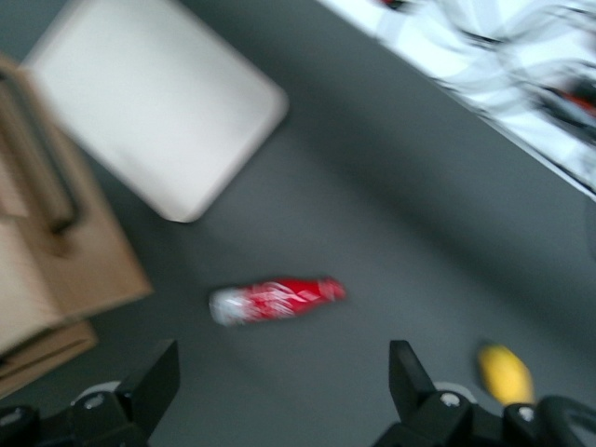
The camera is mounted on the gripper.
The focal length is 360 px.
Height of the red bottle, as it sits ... 5.0 cm
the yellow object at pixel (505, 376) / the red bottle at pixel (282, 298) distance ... 34.3 cm
